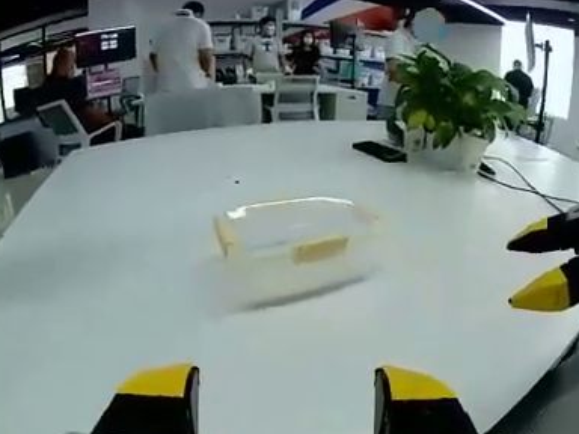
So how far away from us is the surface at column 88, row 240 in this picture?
About 43.5 cm
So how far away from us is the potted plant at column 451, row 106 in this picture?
About 70.0 cm
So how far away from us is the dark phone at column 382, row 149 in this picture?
About 86.9 cm
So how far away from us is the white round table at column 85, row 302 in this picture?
About 31.4 cm
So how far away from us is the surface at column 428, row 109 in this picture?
About 73.5 cm
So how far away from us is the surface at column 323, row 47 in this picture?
About 482.9 cm
